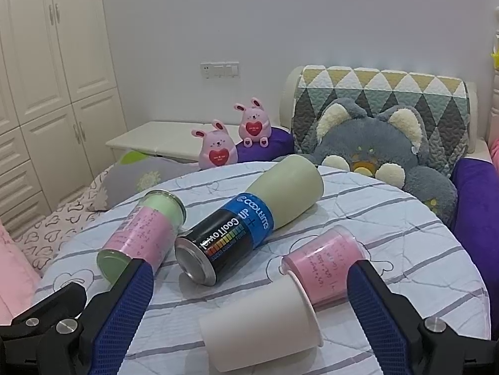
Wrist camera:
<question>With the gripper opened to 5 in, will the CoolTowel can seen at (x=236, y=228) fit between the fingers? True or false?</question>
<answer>True</answer>
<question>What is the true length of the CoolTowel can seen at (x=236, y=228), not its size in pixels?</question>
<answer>Approx. 4.9 in</answer>
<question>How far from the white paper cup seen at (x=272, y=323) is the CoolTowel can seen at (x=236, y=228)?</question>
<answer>Approx. 5.5 in</answer>
